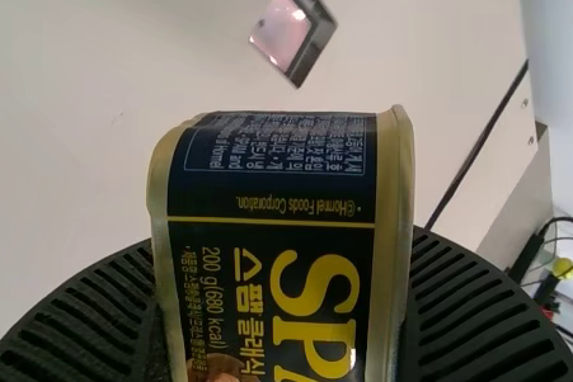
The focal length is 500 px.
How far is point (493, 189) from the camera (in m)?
0.78
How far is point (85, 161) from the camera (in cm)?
23.5
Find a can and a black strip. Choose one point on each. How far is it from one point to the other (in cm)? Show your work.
Can: at (282, 211), depth ≈ 8.9 cm
Black strip: at (522, 72), depth ≈ 62.2 cm
Gap across the image ≈ 32.1 cm
Depth gap = 62.2 - 8.9 = 53.3 cm
Straight-line distance = √(gap across the image² + depth gap²) = √(32.1² + 53.3²) = 62.2 cm
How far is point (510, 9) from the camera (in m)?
0.51
